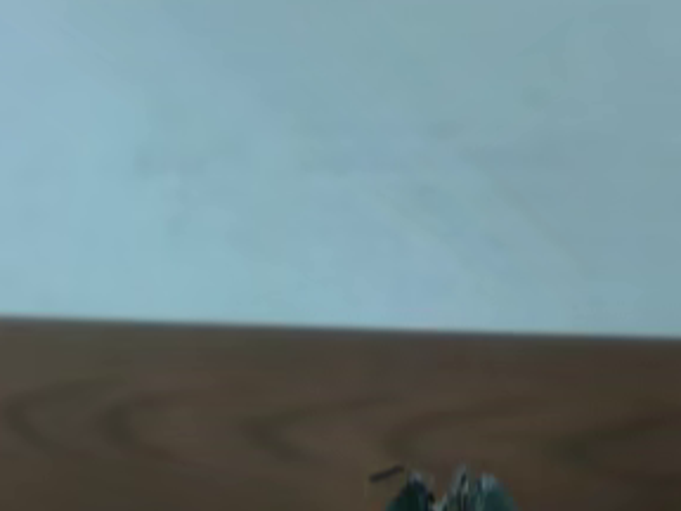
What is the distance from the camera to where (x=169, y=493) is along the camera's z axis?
484 mm

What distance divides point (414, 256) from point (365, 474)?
0.149 meters

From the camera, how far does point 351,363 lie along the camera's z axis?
1.810 ft

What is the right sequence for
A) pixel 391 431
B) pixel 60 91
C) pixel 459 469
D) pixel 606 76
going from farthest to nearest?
pixel 60 91
pixel 391 431
pixel 459 469
pixel 606 76

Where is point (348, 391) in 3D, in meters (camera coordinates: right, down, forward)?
(0.007, 0.093, 0.526)

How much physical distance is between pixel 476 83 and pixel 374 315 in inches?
7.68

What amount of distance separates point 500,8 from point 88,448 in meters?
0.385

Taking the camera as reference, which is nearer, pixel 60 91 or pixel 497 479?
pixel 497 479

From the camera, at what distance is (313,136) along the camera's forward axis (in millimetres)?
493

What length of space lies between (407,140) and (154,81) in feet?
0.547

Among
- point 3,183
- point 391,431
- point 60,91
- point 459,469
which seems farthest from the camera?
point 3,183

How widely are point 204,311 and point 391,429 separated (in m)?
0.194

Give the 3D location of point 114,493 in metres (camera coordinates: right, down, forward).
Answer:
(-0.139, 0.149, 0.494)

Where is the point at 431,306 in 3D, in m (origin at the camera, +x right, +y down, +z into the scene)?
(0.066, 0.036, 0.542)

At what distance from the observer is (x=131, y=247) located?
595 millimetres

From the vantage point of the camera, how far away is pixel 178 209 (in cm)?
56.0

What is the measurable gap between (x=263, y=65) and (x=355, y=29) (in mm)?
65

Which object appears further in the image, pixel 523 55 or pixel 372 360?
pixel 372 360

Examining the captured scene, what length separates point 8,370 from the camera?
62.4 cm

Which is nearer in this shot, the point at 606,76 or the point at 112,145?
the point at 606,76

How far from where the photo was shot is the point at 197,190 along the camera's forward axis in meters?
0.545

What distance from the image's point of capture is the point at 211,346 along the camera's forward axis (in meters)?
0.599

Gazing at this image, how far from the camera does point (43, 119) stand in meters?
0.550
